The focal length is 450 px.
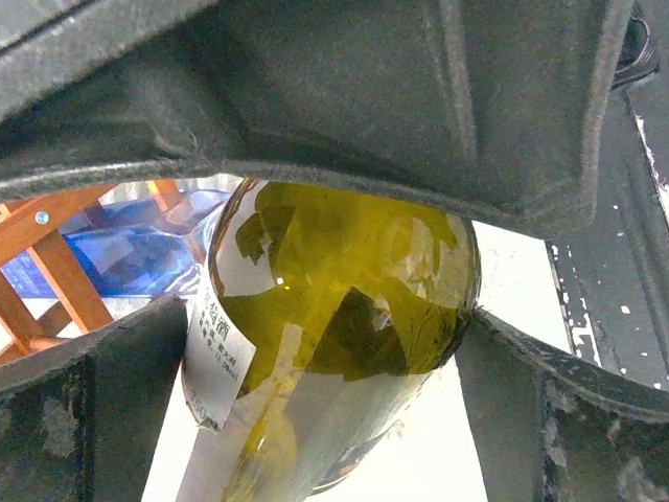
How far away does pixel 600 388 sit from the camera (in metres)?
0.08

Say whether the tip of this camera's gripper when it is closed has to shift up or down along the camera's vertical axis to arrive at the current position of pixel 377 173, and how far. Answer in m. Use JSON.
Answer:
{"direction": "up", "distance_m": 0.032}

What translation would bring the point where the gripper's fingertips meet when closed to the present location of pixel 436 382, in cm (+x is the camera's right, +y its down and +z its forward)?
(7.0, 6.5, 13.6)

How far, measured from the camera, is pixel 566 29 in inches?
2.48

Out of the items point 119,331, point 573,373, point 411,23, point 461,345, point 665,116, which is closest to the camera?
point 411,23

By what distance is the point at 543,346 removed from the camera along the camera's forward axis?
0.10m

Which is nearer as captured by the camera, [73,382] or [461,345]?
[73,382]

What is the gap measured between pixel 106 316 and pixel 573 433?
1.011 ft

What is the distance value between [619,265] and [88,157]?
0.884 feet

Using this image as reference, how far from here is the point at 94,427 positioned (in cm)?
9.3

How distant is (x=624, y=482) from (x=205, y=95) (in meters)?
0.08

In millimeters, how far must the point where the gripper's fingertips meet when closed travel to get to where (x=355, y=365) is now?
49

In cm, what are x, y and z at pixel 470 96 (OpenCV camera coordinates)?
(2.1, -2.4, 7.1)

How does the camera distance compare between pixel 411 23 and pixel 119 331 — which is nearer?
pixel 411 23

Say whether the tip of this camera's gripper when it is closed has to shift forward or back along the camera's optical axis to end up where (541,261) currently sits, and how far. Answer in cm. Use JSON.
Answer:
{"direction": "forward", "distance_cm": 12.0}

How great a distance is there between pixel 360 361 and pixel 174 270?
0.23 meters

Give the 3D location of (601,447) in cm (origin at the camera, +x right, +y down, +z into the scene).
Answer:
(3.9, 2.9, 6.6)

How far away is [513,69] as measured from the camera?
6.8 centimetres

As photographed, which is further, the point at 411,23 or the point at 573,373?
the point at 573,373

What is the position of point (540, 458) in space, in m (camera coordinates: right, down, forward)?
(0.040, 0.040, 0.085)

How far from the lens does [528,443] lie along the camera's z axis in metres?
0.09

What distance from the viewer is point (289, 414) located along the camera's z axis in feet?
0.35

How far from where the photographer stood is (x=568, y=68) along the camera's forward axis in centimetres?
6.7

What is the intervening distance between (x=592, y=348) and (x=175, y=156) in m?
0.26

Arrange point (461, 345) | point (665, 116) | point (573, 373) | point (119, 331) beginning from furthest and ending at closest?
1. point (665, 116)
2. point (461, 345)
3. point (119, 331)
4. point (573, 373)

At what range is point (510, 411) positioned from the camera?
0.327 feet
